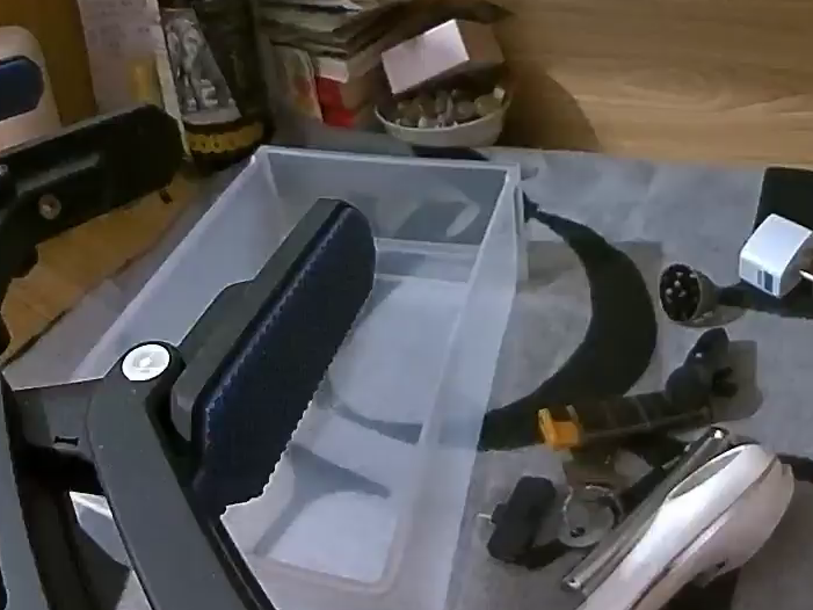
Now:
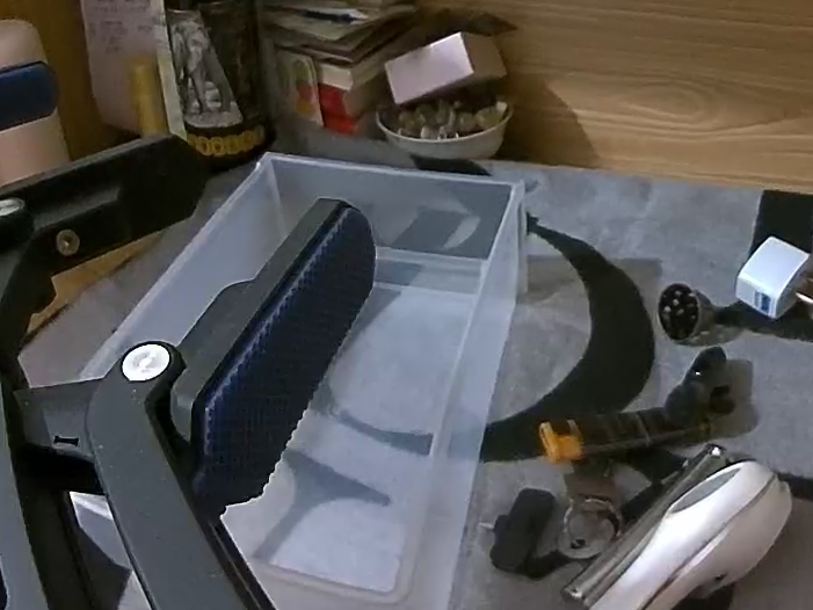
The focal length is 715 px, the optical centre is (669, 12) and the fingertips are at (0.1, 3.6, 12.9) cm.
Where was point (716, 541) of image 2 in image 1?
[716, 526]
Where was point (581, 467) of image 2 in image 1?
[581, 455]
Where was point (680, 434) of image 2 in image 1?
[682, 418]
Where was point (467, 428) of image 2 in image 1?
[466, 416]
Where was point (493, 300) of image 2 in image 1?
[490, 288]
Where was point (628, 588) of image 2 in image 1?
[626, 576]
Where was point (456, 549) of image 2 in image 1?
[454, 540]
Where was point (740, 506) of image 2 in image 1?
[741, 490]
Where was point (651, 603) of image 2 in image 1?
[650, 591]
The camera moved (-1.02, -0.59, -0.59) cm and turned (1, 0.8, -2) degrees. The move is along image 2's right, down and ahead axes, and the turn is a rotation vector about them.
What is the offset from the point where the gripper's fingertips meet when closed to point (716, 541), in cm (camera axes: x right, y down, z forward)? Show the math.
Same point in image 1: (716, 526)
Lens distortion: too large to triangulate
Estimated depth: about 20.5 cm
Right of the camera: about 1.7 cm
Down from the camera: about 19.1 cm
From the fingertips = (right, down, depth) - fingertips = (1.7, 19.1, 20.5) - (0.1, 3.6, 12.9) = (1.6, 15.5, 7.6) cm
If I closed now, would that point be between the fingertips? no
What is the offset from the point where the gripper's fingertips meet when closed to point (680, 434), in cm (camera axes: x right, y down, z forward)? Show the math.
Same point in image 1: (682, 418)
Lens distortion: too large to triangulate
Estimated depth: about 29.1 cm
Right of the camera: about 0.5 cm
Down from the camera: about 19.7 cm
From the fingertips = (right, down, depth) - fingertips = (0.5, 19.7, 29.1) - (0.1, 3.6, 12.9) = (0.4, 16.1, 16.2) cm
If I closed now, would that point be between the fingertips? no
